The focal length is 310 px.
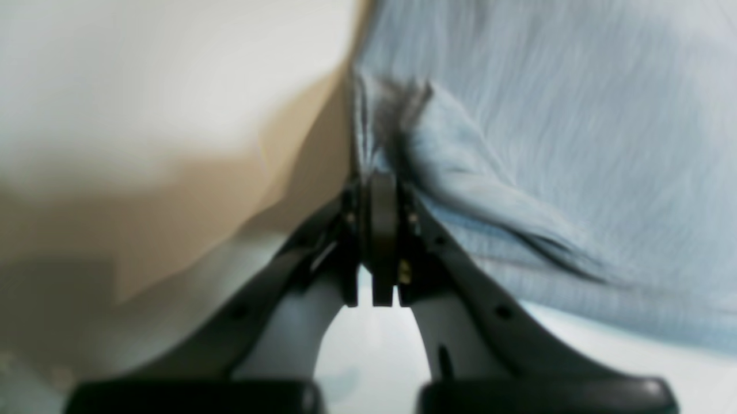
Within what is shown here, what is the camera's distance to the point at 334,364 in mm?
164

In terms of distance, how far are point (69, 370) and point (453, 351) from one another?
164mm

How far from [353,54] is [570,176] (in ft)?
0.486

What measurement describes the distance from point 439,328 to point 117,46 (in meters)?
0.181

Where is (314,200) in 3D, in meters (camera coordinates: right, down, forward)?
(-0.032, -0.005, 0.166)

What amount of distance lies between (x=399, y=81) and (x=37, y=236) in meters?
0.179

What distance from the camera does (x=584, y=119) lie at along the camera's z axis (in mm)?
196

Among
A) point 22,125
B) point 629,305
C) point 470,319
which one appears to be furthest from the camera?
point 629,305

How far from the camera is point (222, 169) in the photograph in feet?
0.507

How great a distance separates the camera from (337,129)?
168mm

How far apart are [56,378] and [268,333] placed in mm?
143

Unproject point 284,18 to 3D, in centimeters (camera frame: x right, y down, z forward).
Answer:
(-4.7, -10.0, 16.3)

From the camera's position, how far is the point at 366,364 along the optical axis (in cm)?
16.9

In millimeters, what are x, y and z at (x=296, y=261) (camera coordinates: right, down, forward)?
(-19, 13, 78)

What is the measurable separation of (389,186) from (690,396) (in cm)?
28.6

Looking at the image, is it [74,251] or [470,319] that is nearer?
[470,319]

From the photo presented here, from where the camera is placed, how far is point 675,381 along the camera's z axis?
0.707 ft

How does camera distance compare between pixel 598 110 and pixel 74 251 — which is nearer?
pixel 74 251

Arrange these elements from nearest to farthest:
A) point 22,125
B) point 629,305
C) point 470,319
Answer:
point 470,319, point 22,125, point 629,305

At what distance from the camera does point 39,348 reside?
128 mm

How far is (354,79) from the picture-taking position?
0.169 m

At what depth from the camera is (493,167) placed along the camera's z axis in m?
0.177
